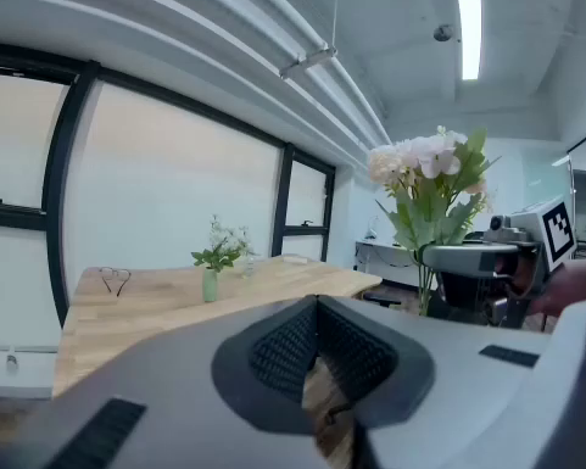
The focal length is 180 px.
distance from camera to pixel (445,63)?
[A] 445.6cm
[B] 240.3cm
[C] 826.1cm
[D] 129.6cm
[D]
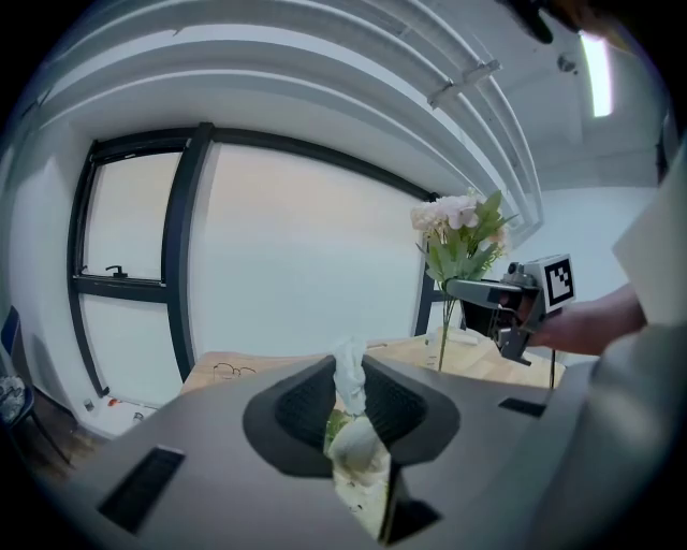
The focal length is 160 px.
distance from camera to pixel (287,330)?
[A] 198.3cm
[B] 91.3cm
[B]
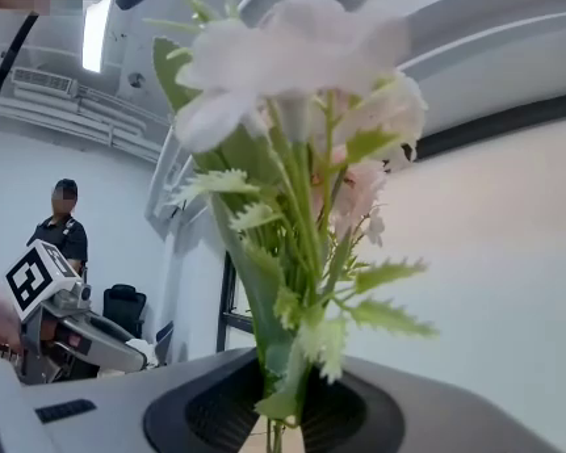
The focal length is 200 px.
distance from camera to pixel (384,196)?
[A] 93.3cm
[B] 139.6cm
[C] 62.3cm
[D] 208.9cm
[A]
